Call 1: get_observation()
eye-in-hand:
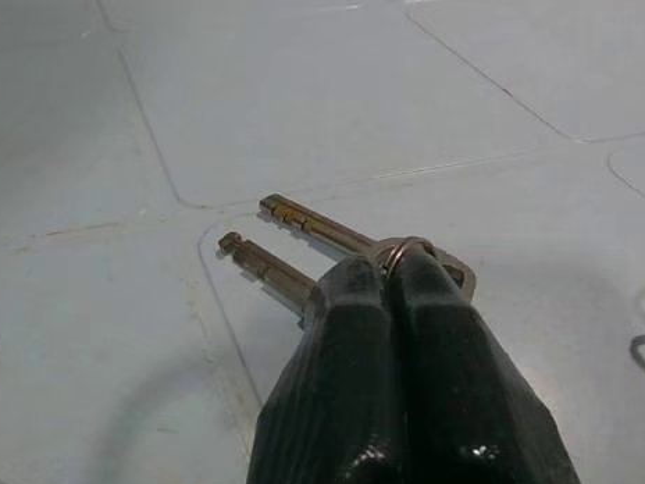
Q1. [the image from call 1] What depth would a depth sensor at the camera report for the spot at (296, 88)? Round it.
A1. Around 7 in.

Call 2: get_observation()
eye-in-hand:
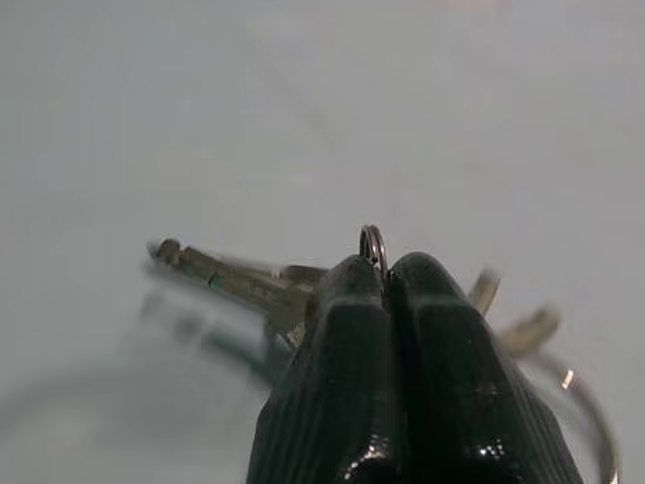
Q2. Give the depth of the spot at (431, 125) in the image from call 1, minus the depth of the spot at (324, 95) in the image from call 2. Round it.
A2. -2 in.

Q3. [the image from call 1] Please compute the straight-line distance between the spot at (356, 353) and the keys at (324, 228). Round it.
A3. Around 2 in.

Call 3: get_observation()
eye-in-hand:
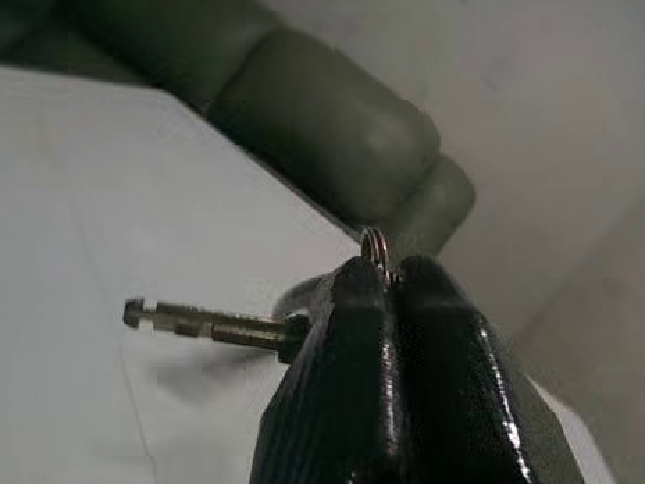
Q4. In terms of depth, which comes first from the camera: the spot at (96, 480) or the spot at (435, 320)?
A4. The spot at (435, 320).

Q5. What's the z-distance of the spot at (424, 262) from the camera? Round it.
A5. Around 4 in.

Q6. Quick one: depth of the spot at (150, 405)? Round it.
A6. Around 10 in.

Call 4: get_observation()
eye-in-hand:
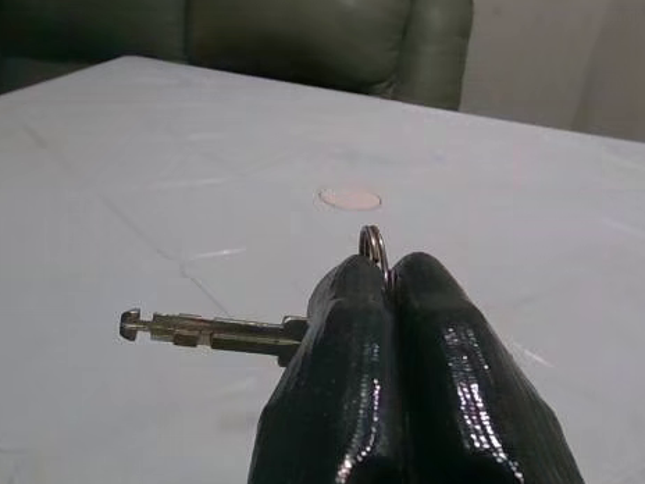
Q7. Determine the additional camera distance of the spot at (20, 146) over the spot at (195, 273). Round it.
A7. Around 6 in.

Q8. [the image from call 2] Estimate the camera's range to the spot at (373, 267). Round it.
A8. Around 4 in.

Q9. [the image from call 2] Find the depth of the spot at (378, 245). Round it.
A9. Around 5 in.

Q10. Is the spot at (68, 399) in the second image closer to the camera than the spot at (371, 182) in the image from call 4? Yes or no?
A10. Yes.

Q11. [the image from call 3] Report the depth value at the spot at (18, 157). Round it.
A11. Around 15 in.

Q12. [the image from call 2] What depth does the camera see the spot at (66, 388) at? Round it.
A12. Around 4 in.

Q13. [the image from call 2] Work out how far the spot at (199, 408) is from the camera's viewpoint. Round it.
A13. Around 4 in.

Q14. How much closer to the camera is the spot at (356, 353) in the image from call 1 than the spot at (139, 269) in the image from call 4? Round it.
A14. 9 in.

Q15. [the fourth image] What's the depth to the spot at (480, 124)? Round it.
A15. Around 31 in.

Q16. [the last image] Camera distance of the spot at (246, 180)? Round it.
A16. Around 18 in.

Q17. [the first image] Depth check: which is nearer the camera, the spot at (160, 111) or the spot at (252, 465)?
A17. The spot at (252, 465).

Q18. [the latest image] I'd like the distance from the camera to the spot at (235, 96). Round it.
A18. Around 31 in.

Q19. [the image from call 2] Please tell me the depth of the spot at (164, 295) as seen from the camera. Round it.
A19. Around 5 in.

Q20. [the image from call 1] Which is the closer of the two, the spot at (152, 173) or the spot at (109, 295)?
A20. The spot at (109, 295).

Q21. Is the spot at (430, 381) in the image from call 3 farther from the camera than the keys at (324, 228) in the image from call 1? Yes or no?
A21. No.

